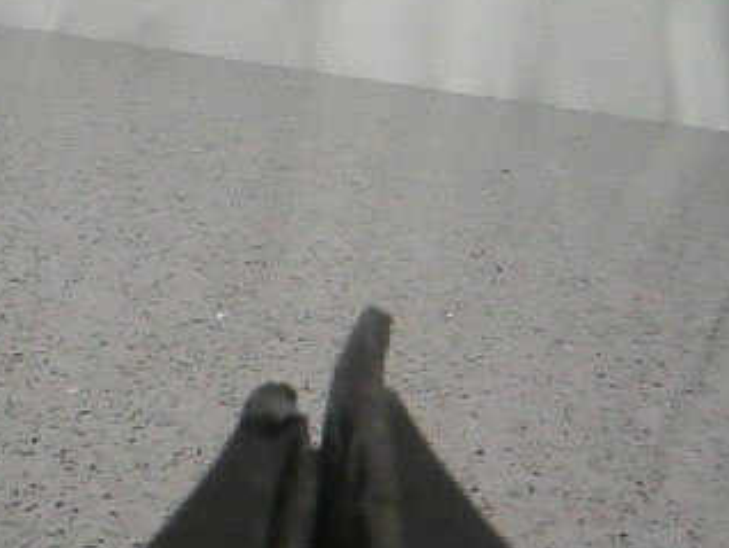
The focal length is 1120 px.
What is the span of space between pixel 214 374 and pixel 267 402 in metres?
0.238

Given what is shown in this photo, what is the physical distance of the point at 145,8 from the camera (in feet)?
2.508

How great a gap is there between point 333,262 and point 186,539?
0.368 metres

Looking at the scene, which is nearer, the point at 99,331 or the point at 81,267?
the point at 99,331

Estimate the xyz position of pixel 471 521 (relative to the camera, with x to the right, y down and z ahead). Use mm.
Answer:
(9, 20, 93)

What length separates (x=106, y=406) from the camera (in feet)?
1.067

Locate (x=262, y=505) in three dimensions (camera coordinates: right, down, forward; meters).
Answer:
(-0.008, 0.019, 0.093)

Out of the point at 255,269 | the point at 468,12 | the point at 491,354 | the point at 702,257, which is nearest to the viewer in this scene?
the point at 491,354

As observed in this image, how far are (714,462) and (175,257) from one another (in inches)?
8.21

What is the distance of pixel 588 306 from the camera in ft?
1.486

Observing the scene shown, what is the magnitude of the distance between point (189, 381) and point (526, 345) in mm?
129

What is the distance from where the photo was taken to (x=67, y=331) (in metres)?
0.365

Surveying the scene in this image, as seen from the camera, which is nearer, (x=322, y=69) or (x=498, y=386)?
(x=498, y=386)

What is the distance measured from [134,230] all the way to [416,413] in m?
0.166

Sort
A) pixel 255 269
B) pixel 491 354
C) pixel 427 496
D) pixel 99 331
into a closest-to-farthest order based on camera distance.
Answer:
1. pixel 427 496
2. pixel 99 331
3. pixel 491 354
4. pixel 255 269

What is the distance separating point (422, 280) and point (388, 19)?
0.364 meters

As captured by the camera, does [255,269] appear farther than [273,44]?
No

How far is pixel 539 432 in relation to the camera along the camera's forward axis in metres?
0.350

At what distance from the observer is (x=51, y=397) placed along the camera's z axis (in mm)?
326

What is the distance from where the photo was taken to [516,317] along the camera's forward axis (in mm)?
430

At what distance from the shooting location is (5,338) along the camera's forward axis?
1.167ft

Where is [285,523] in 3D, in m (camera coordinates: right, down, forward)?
(-0.007, 0.021, 0.094)

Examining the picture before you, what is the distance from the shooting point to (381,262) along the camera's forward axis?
0.462 metres
